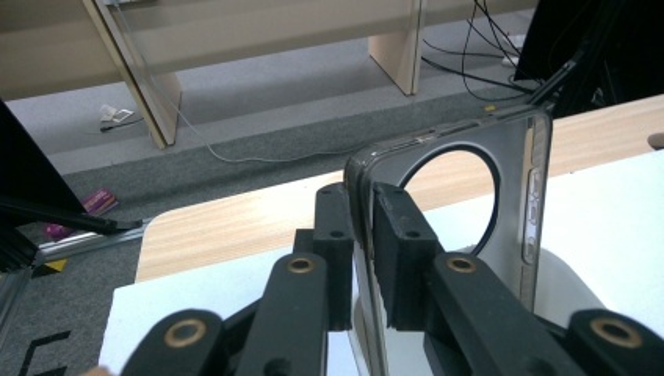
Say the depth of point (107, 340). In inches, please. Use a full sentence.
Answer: From the viewpoint of this photo, point (107, 340) is 9.3 inches away.
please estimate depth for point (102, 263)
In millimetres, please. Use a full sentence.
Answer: Relative to the camera, point (102, 263) sits at a depth of 1150 millimetres.
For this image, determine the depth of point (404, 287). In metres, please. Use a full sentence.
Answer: Point (404, 287) has a depth from the camera of 0.077 metres.
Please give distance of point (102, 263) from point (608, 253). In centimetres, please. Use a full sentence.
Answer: The direct distance between point (102, 263) and point (608, 253) works out to 135.1 centimetres.
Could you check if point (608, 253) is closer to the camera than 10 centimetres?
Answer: Nope
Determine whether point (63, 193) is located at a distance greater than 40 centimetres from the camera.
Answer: Yep
